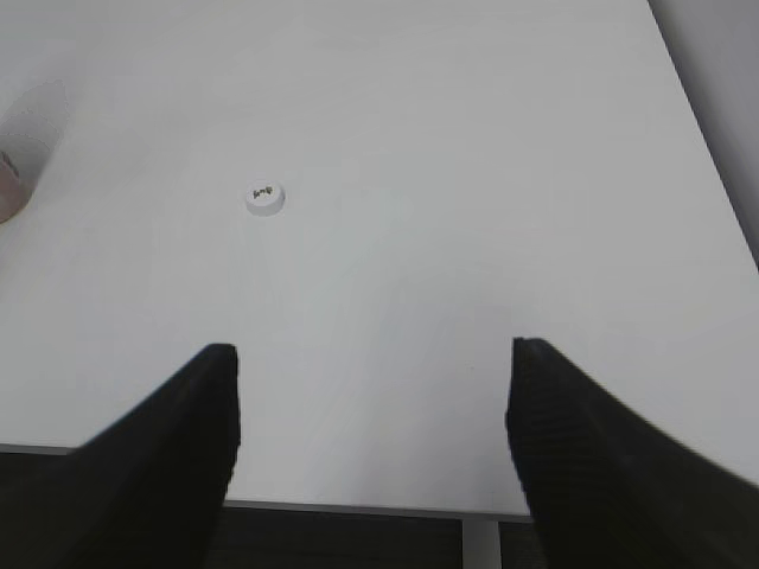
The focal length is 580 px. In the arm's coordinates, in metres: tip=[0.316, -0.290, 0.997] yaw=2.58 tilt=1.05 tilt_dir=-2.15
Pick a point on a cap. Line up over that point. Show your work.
Cap: pixel (263, 197)
Where the gripper would land: (356, 564)
Error right in the image ≈ -0.073 m
Error up in the image ≈ 0.249 m
Image right, in the arm's axes = (cos(yaw), sin(yaw)) = (cos(2.58), sin(2.58)) = (-0.846, 0.533)
Image up, in the arm's axes = (-sin(yaw), cos(yaw)) = (-0.533, -0.846)
Move = error right × image right + error up × image up = -0.073 × (-0.846, 0.533) + 0.249 × (-0.533, -0.846) = (-0.071, -0.250) m
Goal = tip + move = (0.316, -0.290) + (-0.071, -0.250) = (0.245, -0.540) m
Length of the move = √((-0.071)² + (-0.250)²) = 0.260 m
Lined up before the move (within 0.02 m)? 0.260 ≥ 0.02, so no
